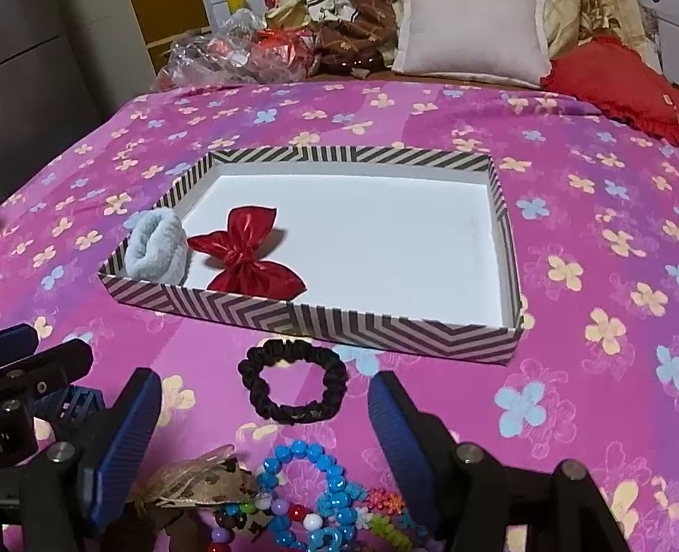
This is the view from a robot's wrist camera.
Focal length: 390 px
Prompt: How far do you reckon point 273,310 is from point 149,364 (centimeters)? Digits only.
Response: 10.7

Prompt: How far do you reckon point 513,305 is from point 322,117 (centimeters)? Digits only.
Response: 45.3

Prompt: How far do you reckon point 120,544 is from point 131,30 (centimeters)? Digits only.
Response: 173.0

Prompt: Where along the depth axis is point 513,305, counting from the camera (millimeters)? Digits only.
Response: 235

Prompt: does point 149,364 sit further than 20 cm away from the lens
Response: yes

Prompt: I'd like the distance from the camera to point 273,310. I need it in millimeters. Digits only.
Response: 245

